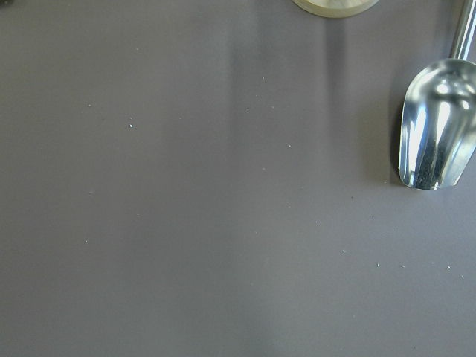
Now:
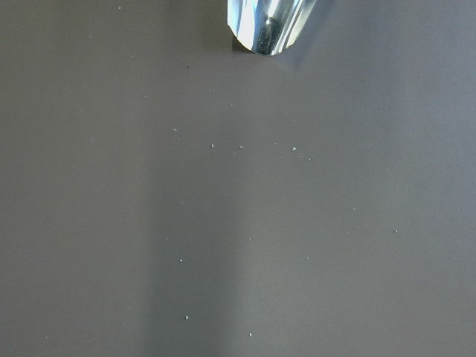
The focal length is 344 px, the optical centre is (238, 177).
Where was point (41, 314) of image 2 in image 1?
out of view
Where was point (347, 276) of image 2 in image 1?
out of view
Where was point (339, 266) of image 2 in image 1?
out of view
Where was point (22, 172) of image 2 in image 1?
[197, 289]
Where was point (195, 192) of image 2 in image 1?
[365, 306]
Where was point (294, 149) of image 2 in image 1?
[448, 267]
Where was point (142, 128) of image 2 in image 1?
[313, 249]
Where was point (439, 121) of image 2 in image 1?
out of view
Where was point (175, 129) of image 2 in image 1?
[343, 250]
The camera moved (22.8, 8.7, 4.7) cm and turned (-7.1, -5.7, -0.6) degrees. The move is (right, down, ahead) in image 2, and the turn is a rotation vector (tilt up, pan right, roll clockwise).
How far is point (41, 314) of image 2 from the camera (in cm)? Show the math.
In image 1: out of view, so can't triangulate
Depth by eye ~ 37.6 cm
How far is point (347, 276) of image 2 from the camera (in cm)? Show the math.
In image 1: out of view, so can't triangulate
Depth by eye ~ 32.9 cm
